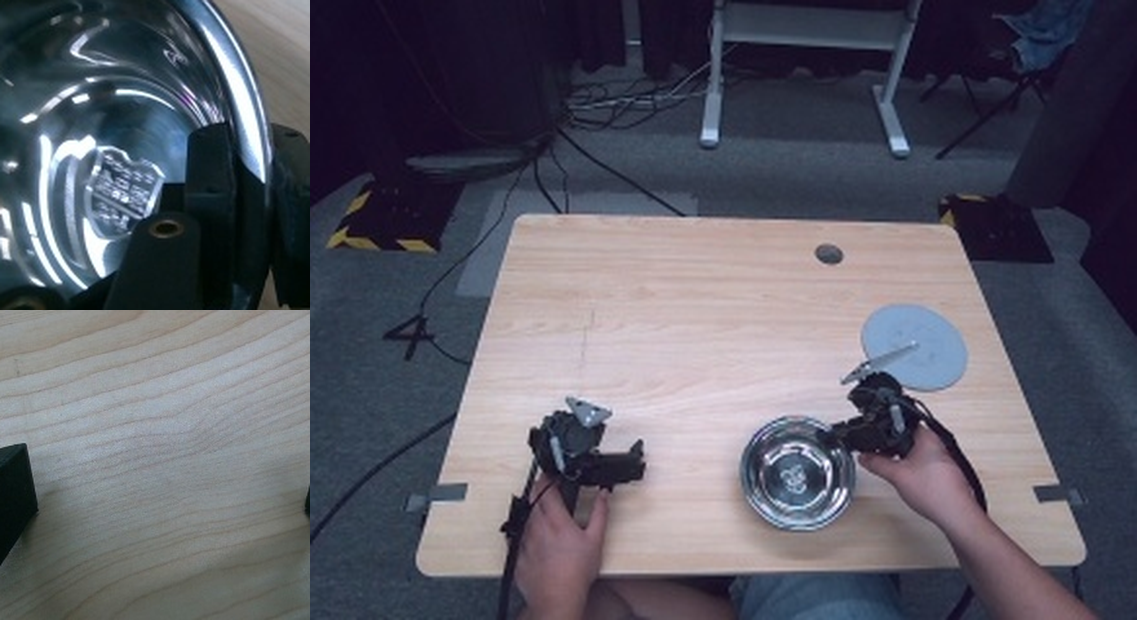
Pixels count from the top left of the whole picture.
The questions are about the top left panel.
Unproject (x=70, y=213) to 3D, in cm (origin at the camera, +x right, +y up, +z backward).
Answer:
(-3.2, -2.3, -17.4)

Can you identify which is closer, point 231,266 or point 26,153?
point 231,266

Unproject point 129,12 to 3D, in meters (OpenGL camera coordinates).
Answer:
(-0.008, 0.044, -0.130)

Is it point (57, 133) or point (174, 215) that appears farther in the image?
point (57, 133)

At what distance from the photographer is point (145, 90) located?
0.160 m

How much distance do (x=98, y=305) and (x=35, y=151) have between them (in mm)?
116

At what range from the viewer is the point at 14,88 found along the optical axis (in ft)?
0.556

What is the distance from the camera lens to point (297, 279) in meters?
0.075

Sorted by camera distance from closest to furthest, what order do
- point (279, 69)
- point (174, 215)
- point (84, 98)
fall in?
point (174, 215) < point (279, 69) < point (84, 98)

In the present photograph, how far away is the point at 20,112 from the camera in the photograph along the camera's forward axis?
0.567 ft

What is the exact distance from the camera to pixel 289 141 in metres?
0.093

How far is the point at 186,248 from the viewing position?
66mm

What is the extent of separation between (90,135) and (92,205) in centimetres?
2.7

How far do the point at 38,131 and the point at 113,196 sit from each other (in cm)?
4.0

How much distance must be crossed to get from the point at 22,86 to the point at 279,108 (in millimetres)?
98

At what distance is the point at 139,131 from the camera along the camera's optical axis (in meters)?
0.164

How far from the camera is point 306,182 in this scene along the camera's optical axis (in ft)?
0.245
